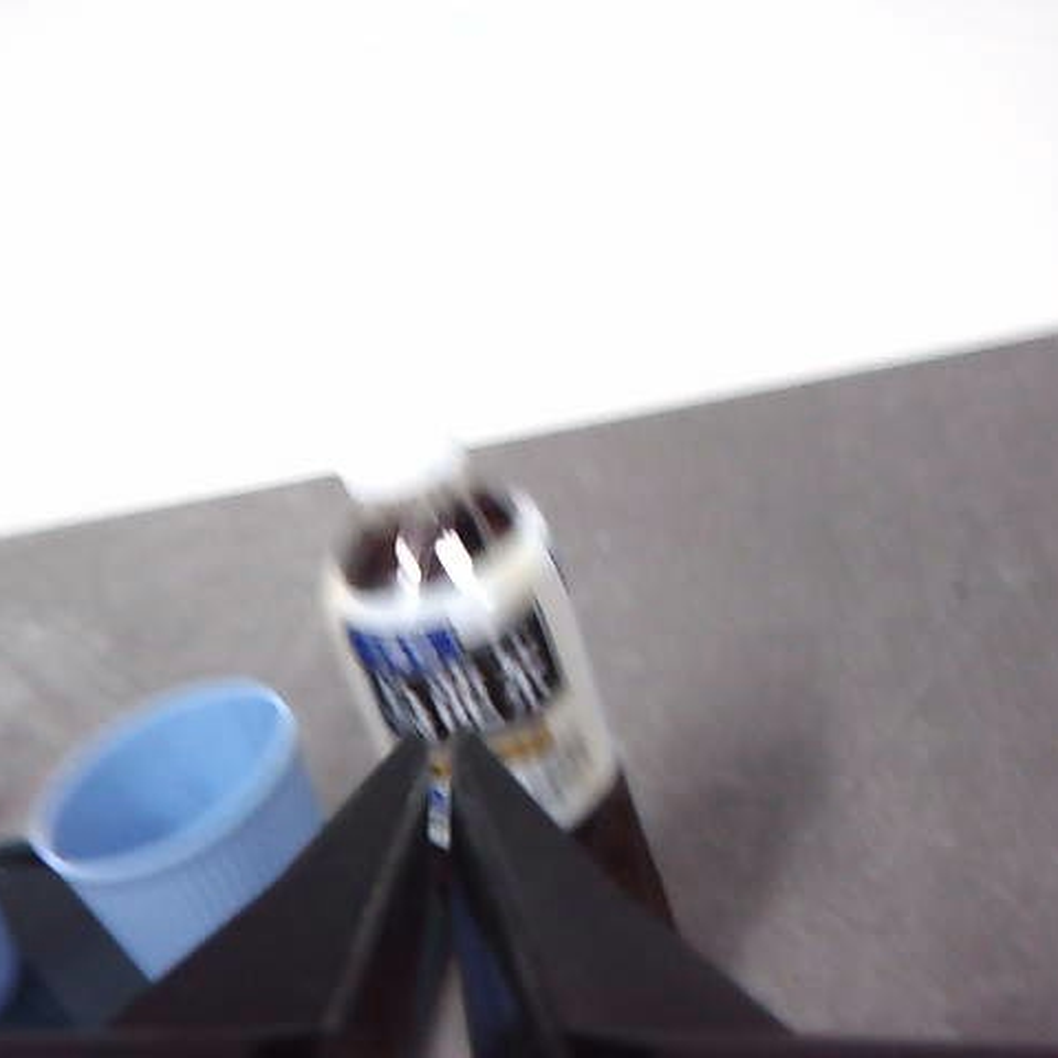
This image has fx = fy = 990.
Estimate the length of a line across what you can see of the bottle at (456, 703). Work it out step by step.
Physical size ≈ 5.8 cm
Edge pixels: (374, 730), (588, 661)
Size in the image = √((588 - 374)² + (730 - 661)²) = 225 px
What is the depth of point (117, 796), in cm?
33.7
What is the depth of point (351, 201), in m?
0.703
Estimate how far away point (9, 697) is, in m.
0.623
